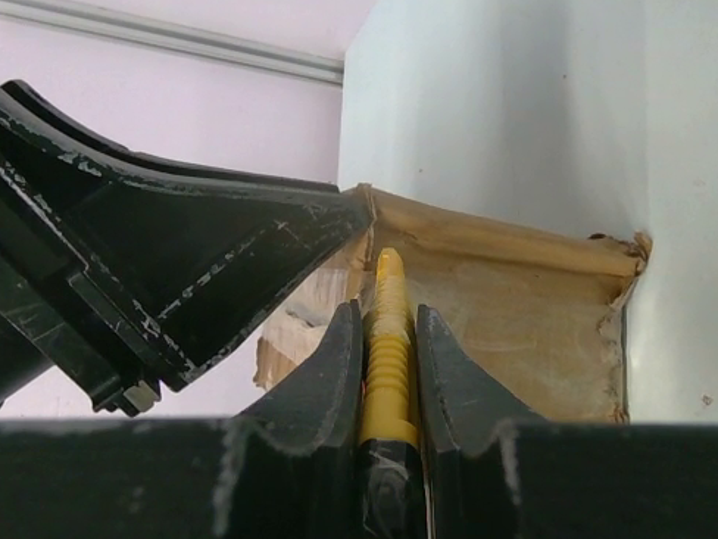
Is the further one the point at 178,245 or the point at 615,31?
the point at 615,31

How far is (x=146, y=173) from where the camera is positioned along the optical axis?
0.589 feet

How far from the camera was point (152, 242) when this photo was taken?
18.1 cm

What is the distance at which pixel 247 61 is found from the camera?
0.824m

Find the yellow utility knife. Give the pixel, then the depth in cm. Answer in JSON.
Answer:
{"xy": [387, 355], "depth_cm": 11.7}

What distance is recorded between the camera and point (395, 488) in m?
0.086

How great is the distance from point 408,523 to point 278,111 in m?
0.812

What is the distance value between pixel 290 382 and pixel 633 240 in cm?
21.3

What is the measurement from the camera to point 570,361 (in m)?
0.246

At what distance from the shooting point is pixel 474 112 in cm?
42.2

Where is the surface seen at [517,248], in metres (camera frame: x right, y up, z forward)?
(0.066, 0.009, 0.236)

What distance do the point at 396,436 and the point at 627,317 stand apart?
201mm

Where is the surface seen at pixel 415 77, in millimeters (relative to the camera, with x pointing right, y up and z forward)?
(55, 185, 546)

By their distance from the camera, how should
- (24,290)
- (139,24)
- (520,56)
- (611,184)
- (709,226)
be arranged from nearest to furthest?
1. (24,290)
2. (709,226)
3. (611,184)
4. (520,56)
5. (139,24)

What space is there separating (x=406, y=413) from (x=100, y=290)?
0.111 meters

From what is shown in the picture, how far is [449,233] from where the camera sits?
0.226 meters

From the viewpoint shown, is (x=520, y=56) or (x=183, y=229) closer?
(x=183, y=229)

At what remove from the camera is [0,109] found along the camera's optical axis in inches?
6.24
